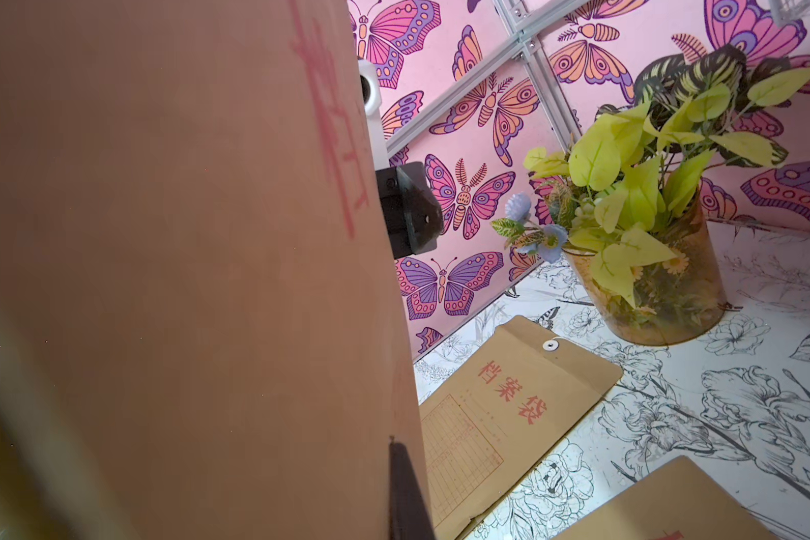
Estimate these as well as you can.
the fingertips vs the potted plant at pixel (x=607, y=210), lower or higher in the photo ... lower
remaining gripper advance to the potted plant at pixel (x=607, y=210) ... 0.267 m
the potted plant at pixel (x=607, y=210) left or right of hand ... right
